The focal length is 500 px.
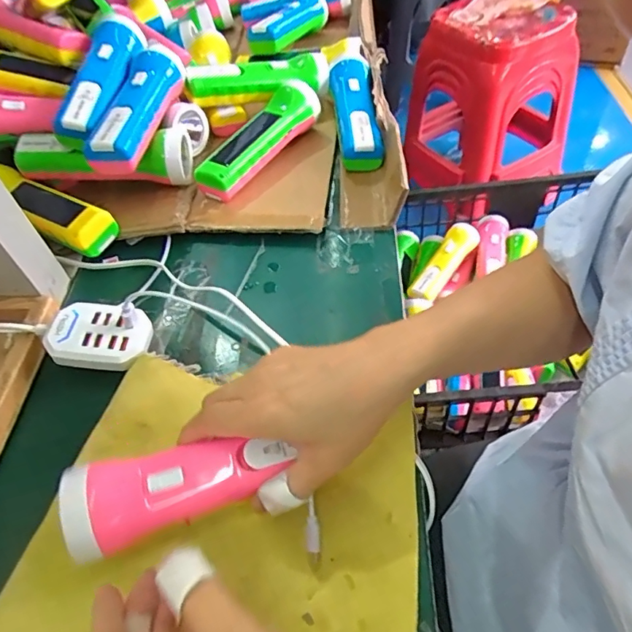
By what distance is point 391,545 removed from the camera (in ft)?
0.97

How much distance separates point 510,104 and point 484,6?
0.884ft

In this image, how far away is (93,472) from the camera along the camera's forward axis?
0.944ft

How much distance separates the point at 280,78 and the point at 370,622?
0.53 m

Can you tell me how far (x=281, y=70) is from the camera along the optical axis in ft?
1.84

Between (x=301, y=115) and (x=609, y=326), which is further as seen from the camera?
(x=301, y=115)

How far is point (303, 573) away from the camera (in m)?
0.29

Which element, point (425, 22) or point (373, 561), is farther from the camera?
point (425, 22)

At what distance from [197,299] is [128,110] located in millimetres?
183

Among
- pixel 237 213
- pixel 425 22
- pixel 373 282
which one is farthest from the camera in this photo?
pixel 425 22

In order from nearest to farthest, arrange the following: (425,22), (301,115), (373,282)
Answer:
(373,282) < (301,115) < (425,22)

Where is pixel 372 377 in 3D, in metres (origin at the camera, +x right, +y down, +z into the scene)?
(0.032, 0.035, 0.280)

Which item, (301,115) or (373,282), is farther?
(301,115)

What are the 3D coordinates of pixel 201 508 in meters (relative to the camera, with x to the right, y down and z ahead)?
(-0.067, 0.112, 0.290)

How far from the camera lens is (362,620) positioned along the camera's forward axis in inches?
10.69

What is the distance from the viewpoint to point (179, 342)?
0.41 metres

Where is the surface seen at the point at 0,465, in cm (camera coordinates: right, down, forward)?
(-22.1, 10.5, 34.8)

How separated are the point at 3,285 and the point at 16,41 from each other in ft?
0.98

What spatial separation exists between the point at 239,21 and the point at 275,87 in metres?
0.26

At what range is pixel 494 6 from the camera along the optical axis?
1263mm

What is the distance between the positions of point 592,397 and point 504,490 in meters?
0.18

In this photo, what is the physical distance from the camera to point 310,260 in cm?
45.2

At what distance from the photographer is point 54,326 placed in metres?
0.38
